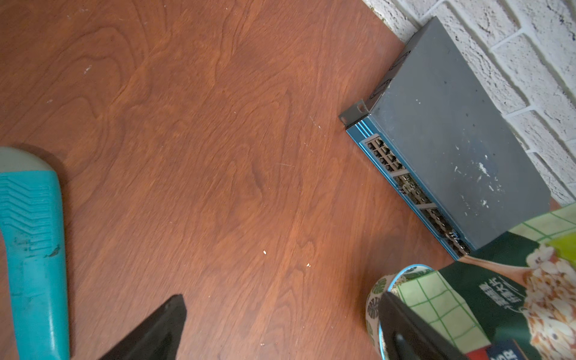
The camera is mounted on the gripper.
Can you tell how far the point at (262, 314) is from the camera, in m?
Depth: 0.208 m.
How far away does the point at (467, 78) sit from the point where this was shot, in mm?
The camera is 369 mm from the point at (467, 78).
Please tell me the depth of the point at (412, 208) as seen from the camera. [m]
I'd say 0.318 m.
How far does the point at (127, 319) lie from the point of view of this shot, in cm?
It's 16.7 cm away.
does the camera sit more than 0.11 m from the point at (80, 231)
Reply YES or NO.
YES
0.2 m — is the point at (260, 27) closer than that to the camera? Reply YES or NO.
NO
